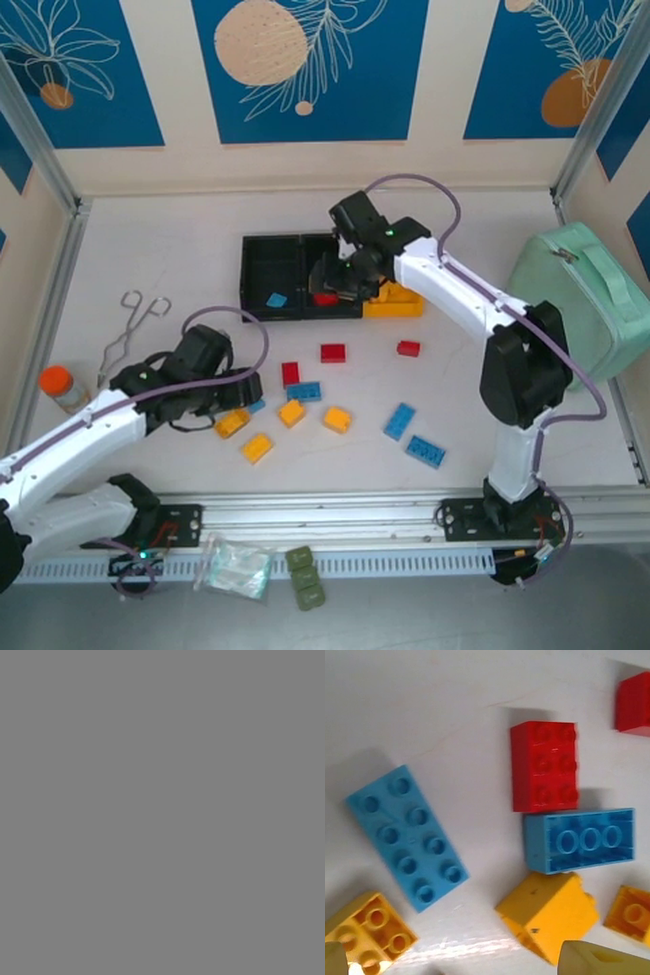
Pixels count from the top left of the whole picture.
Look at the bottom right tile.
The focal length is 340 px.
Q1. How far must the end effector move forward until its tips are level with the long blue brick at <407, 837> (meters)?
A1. 0.070

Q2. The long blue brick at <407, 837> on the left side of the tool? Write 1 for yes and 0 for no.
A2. 1

